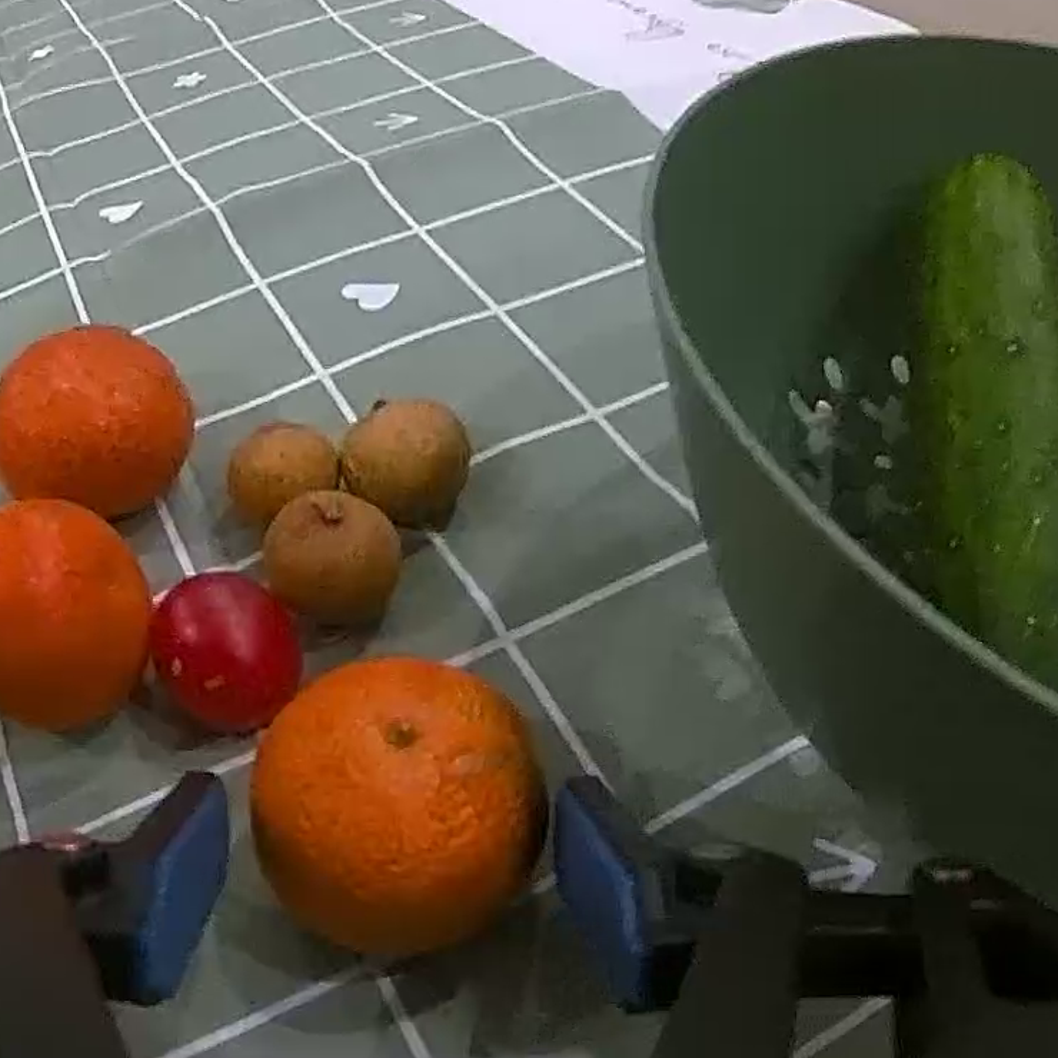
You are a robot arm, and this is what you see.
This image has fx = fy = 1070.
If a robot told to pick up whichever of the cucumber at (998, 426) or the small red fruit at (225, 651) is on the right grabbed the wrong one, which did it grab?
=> the small red fruit
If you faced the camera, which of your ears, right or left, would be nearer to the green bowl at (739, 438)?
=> left
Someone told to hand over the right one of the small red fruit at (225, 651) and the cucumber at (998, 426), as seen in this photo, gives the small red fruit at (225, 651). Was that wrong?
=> yes
